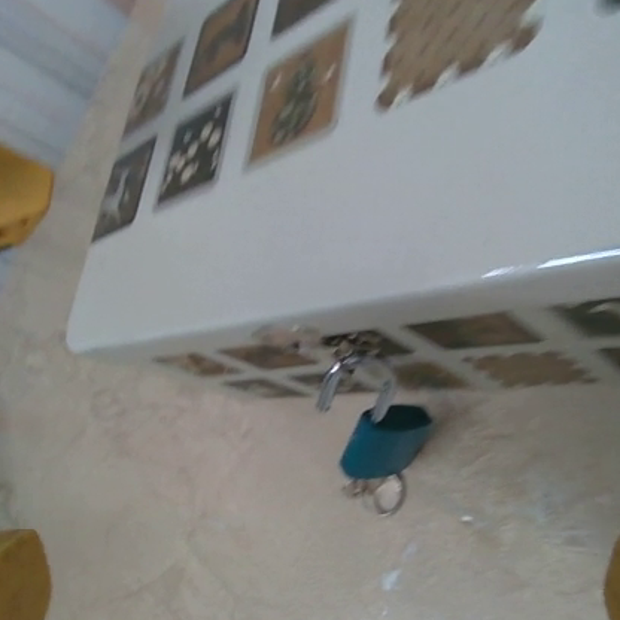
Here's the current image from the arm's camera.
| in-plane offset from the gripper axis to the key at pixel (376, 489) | right by 18 millimetres and down by 67 millimetres |
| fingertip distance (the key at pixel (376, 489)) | 117 millimetres |
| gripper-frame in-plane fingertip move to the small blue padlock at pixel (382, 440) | right by 17 millimetres and down by 36 millimetres |
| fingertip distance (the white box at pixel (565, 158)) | 77 millimetres |
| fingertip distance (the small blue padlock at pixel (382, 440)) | 91 millimetres |
